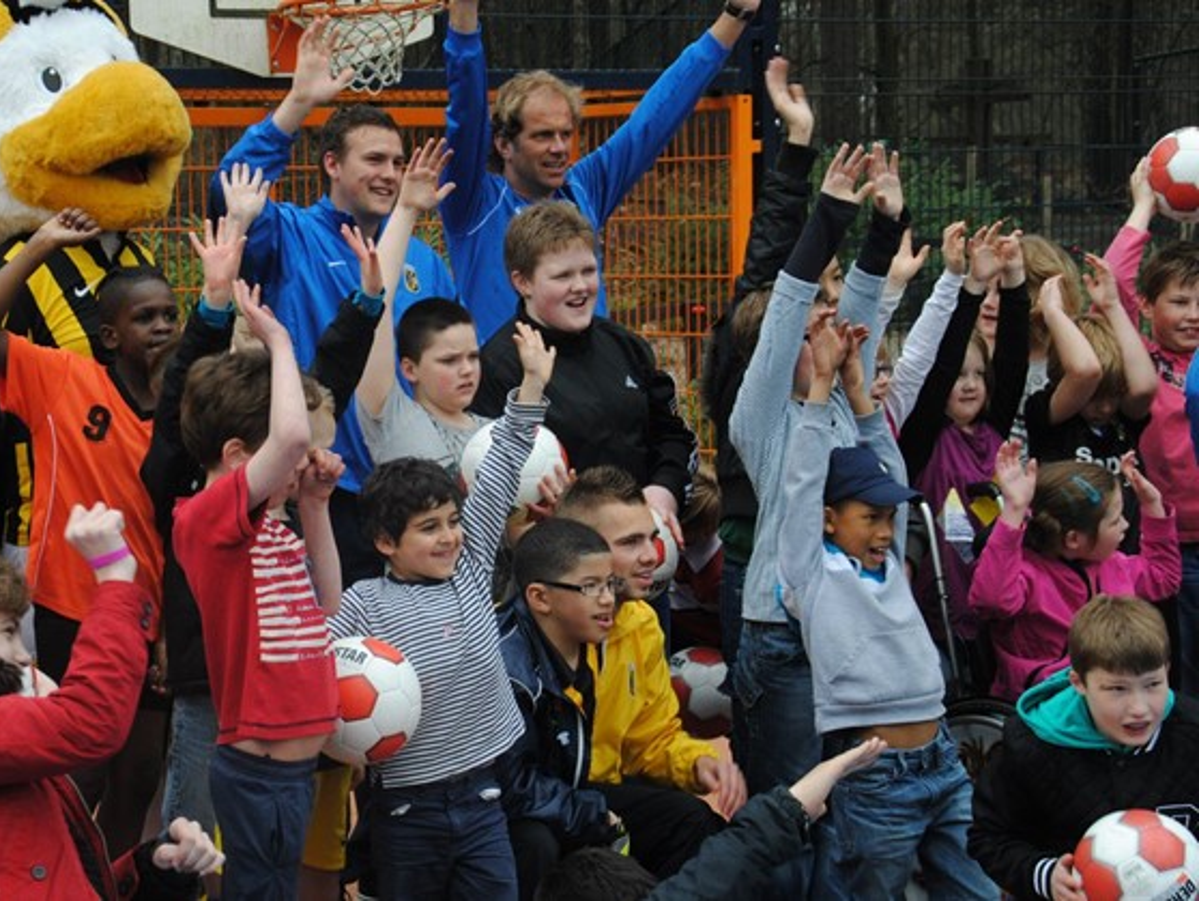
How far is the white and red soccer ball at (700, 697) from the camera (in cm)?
1257.8
